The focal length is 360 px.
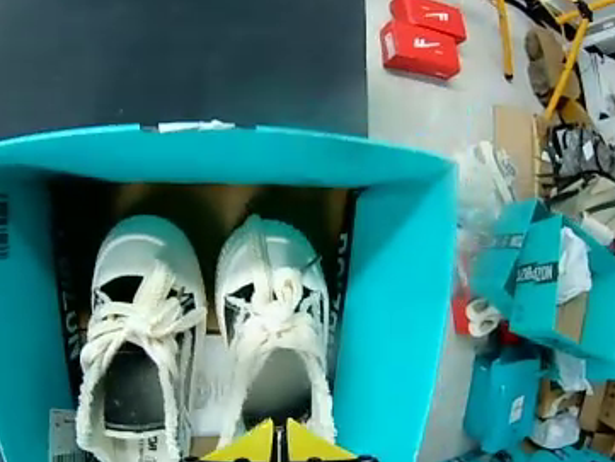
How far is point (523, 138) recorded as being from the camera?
1302mm

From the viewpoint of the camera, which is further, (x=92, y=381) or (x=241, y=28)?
(x=241, y=28)

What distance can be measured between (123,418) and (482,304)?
1237 mm

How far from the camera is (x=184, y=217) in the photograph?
0.313 metres

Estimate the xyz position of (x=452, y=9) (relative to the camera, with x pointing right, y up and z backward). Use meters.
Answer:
(0.588, 0.928, -1.180)

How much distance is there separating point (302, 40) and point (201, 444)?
1.422 ft

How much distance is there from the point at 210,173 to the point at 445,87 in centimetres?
128.4

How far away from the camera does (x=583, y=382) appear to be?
1.018 m

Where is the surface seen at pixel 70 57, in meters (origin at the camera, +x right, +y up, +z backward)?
(-0.231, 0.192, -0.279)

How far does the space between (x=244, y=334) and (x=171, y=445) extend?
11.0 cm

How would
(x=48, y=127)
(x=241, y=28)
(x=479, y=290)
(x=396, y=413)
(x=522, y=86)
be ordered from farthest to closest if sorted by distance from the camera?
(x=522, y=86) → (x=479, y=290) → (x=241, y=28) → (x=48, y=127) → (x=396, y=413)

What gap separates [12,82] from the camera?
0.260 metres

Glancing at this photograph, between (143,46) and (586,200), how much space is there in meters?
1.482

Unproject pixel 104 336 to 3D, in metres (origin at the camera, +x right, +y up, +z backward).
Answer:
(-0.137, -0.067, -0.208)

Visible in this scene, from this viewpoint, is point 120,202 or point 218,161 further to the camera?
point 120,202

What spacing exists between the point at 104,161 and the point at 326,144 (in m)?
0.147

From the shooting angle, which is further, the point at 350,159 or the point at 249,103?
the point at 249,103

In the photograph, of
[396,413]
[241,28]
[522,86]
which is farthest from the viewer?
[522,86]

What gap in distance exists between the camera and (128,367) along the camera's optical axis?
0.747ft

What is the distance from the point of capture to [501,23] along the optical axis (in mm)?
1213

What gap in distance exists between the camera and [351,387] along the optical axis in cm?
31.3

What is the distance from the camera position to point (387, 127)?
1207 millimetres

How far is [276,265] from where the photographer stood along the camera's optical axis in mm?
255
